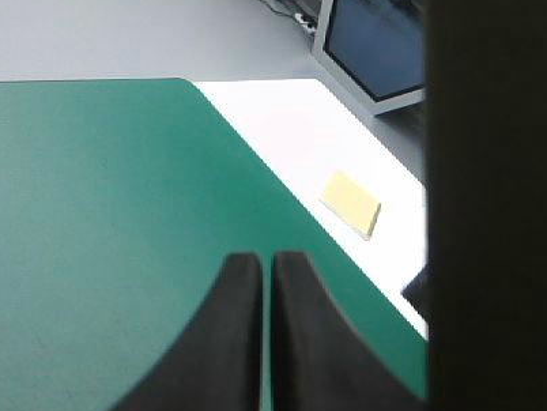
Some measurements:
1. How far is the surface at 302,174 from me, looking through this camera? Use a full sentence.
The range from the camera to the surface at 302,174 is 143.5 cm.
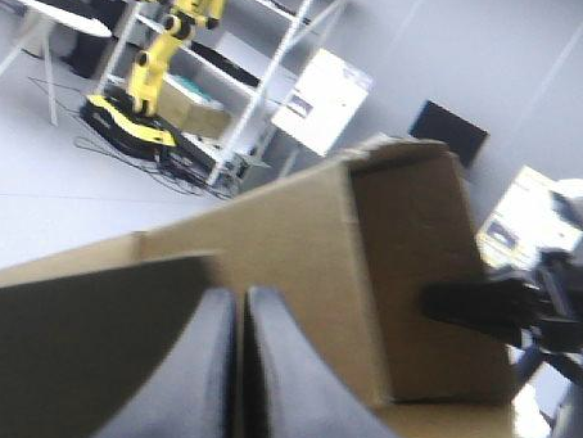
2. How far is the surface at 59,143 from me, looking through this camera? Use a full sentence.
The range from the camera to the surface at 59,143 is 373.2 cm.
